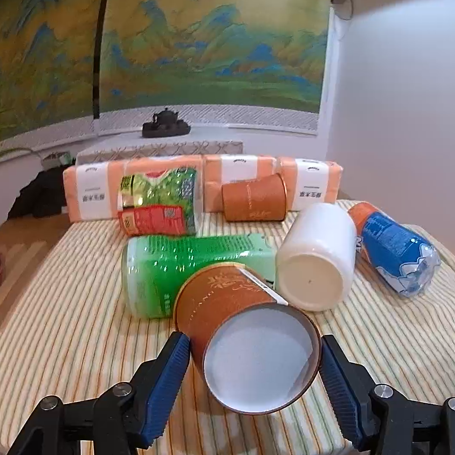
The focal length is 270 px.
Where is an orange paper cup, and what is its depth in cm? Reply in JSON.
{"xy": [243, 331], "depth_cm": 10.3}
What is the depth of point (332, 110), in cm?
154.4
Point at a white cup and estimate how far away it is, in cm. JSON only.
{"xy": [316, 261], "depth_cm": 20.0}
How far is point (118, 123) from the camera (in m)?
1.356
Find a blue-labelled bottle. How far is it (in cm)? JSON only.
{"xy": [394, 248], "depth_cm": 24.9}
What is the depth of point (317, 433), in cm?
14.0
